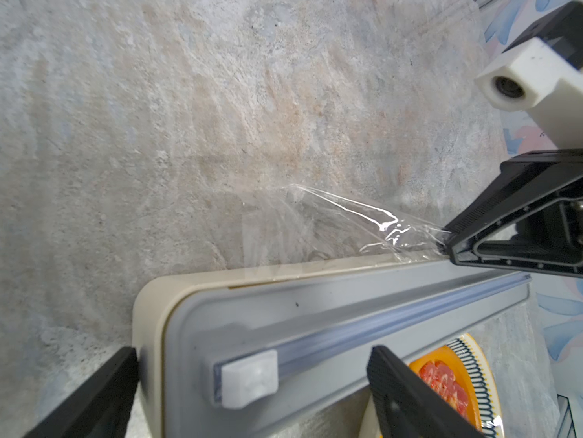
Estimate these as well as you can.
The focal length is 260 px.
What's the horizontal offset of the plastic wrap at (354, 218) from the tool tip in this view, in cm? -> Right 8.3 cm
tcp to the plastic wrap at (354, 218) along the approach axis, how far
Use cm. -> 13.2 cm
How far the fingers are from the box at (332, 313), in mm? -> 36 mm
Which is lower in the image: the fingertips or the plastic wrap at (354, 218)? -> The fingertips
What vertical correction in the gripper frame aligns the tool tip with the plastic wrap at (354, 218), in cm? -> Down 2.2 cm
